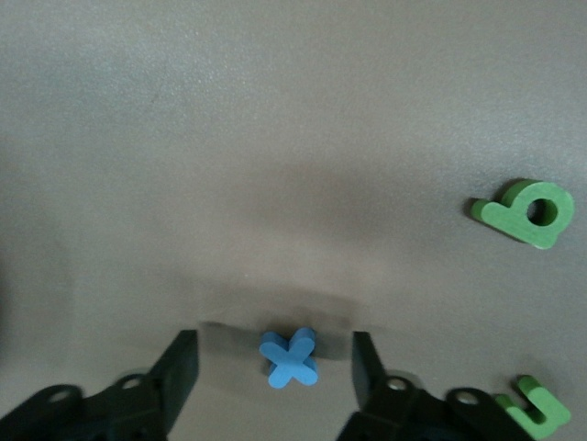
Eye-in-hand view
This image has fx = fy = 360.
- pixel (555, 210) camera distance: 0.136 m
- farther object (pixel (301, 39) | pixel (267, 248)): Pixel (267, 248)
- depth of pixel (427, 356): 0.160 m
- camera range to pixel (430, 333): 0.157 m
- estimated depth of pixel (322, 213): 0.146 m
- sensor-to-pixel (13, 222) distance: 0.153 m
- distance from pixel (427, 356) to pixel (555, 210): 0.080 m
